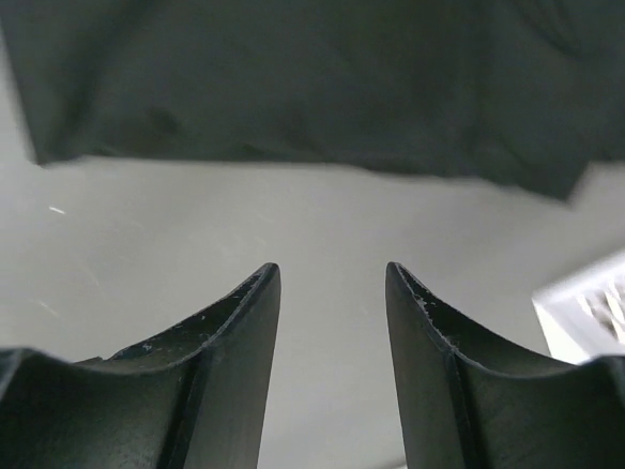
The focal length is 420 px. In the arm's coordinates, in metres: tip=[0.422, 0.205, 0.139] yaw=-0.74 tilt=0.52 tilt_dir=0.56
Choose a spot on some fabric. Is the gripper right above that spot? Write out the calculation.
Fabric: pixel (509, 70)
Where the gripper would land: (304, 178)
Offset right in the image ≈ 0.115 m
Offset up in the image ≈ 0.065 m
Image right, in the arm's axes = (cos(yaw), sin(yaw)) = (cos(-0.74), sin(-0.74)) = (0.738, -0.674)
Image up, in the arm's axes = (-sin(yaw), cos(yaw)) = (0.674, 0.738)
Move = offset right × image right + offset up × image up = 0.115 × (0.738, -0.674) + 0.065 × (0.674, 0.738) = (0.129, -0.030) m
Goal = tip + move = (0.422, 0.205) + (0.129, -0.030) = (0.551, 0.175) m
Distance to move = √(0.129² + (-0.030)²) = 0.132 m
Lined up (within 0.02 m)? 0.132 ≥ 0.02, so no
